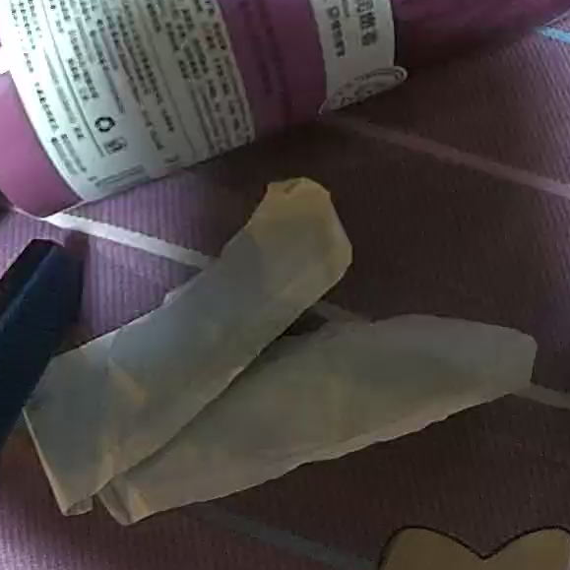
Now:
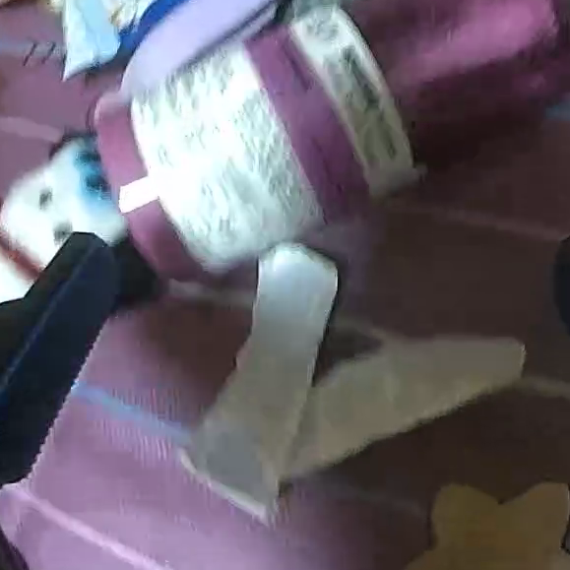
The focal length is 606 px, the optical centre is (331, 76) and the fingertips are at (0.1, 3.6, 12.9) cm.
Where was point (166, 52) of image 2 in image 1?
out of view
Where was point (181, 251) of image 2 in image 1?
[36, 158]
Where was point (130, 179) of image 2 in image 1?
out of view
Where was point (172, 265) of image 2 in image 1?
[21, 177]
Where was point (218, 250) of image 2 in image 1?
[91, 162]
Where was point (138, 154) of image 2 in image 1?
out of view
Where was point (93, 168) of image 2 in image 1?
out of view
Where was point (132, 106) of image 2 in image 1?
out of view
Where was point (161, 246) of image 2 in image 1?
[6, 146]
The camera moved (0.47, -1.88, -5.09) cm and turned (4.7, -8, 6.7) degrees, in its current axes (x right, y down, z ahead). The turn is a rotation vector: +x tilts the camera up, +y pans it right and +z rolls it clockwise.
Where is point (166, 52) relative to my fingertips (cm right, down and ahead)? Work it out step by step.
Match in image 1: out of view, so can't triangulate
Depth by eye ~ 17.4 cm
Right of the camera ~ -4.9 cm
Down from the camera ~ -0.7 cm
From the fingertips = (right, down, depth) - fingertips = (-4.9, -0.7, 17.4) - (0.1, 3.6, 12.9) = (-5.0, -4.3, 4.5) cm
Between the fingers? no
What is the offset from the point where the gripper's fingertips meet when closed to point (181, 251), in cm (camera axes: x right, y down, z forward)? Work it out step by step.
Match in image 1: (36, 158)
Lens distortion: too large to triangulate
Depth by eye ~ 14.2 cm
Right of the camera ~ -3.7 cm
Down from the camera ~ 4.3 cm
From the fingertips = (right, down, depth) - fingertips = (-3.7, 4.3, 14.2) - (0.1, 3.6, 12.9) = (-3.8, 0.7, 1.3) cm
Between the fingers? maybe
